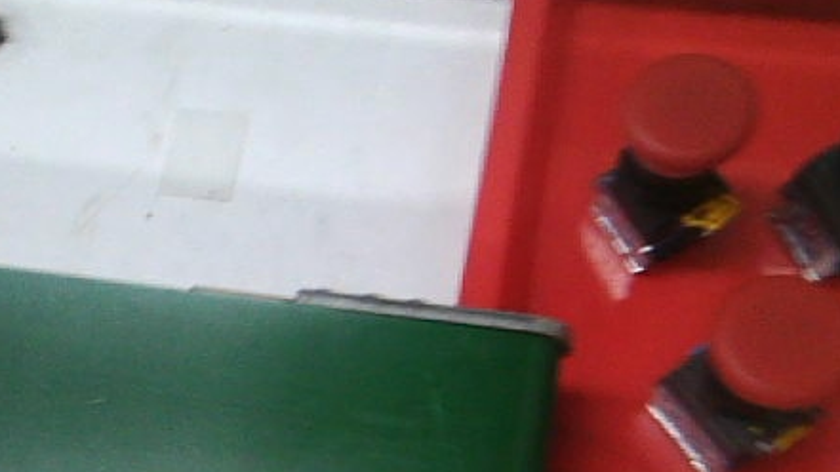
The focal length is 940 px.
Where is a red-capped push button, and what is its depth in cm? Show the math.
Location: (690, 107)
Opposite edges: (689, 54), (689, 176)
Size in pixels = 176 - 54 = 122 px
Physical size: about 3.6 cm
Distance from the camera = focal length * physical size / size in pixels = 940 * 3.6 / 122 = 27.7 cm
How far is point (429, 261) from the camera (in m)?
0.351
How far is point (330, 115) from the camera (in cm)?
38.0
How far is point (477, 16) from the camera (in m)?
0.388
